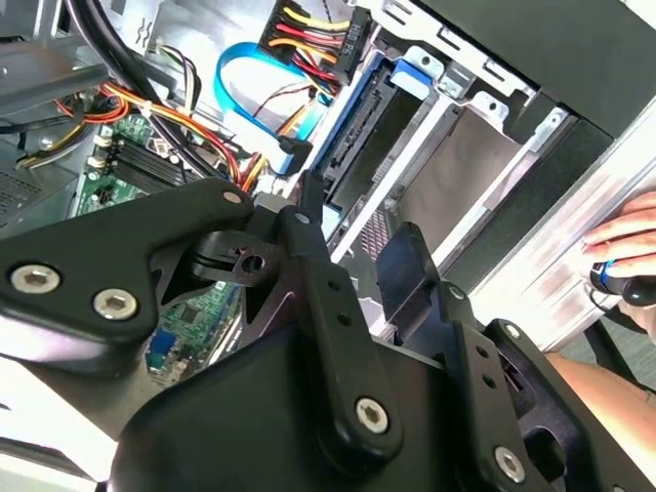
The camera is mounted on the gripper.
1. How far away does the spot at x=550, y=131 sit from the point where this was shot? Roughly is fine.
Roughly 17 cm
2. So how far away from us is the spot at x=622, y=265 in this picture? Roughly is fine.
Roughly 35 cm
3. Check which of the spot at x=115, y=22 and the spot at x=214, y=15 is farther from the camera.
The spot at x=214, y=15
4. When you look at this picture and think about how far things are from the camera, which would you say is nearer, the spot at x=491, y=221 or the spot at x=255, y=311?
The spot at x=255, y=311
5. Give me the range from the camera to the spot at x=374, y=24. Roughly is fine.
Roughly 16 cm
